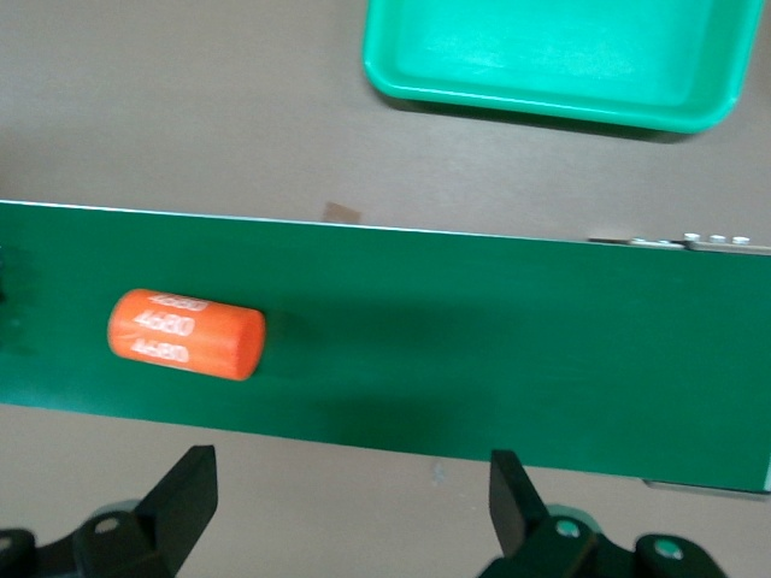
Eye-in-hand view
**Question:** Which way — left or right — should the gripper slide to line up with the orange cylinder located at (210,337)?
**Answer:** left

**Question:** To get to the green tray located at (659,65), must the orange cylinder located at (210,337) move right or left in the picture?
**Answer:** right

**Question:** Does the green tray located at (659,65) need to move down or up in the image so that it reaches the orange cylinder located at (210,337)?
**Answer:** down

